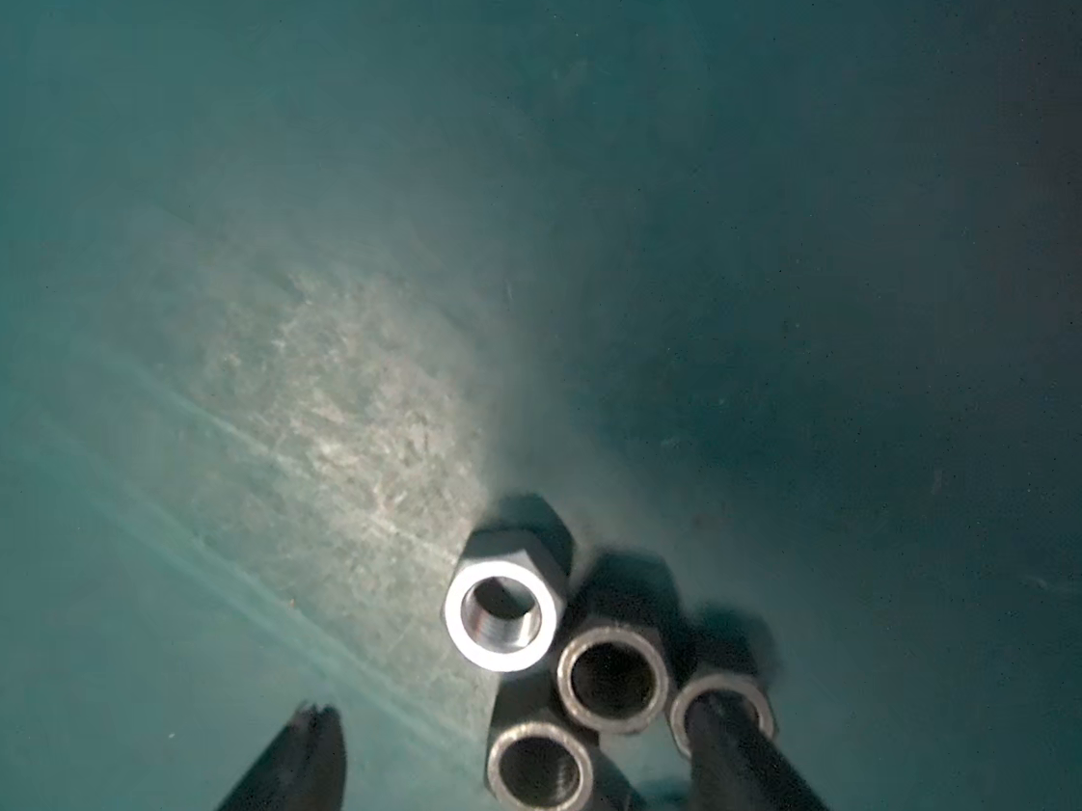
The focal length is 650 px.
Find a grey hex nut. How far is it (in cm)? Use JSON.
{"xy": [544, 752], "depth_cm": 14.0}
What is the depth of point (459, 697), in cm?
14.8
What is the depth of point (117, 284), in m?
0.141
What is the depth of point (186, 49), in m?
0.130
